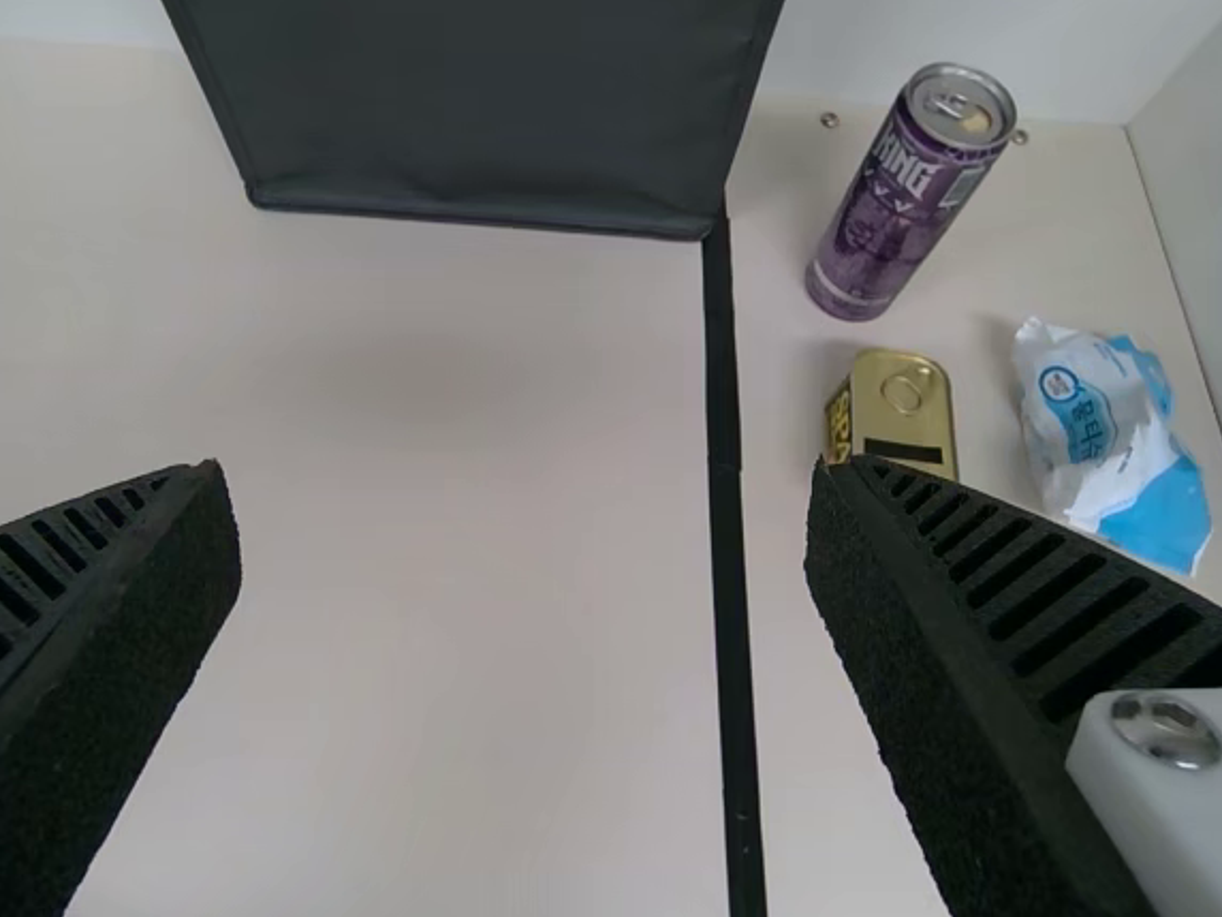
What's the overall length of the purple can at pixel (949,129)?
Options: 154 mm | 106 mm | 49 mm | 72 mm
154 mm
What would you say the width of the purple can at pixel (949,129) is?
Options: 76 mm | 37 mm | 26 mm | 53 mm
53 mm
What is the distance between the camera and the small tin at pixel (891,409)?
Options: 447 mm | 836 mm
447 mm
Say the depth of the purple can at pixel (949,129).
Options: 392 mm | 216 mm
392 mm
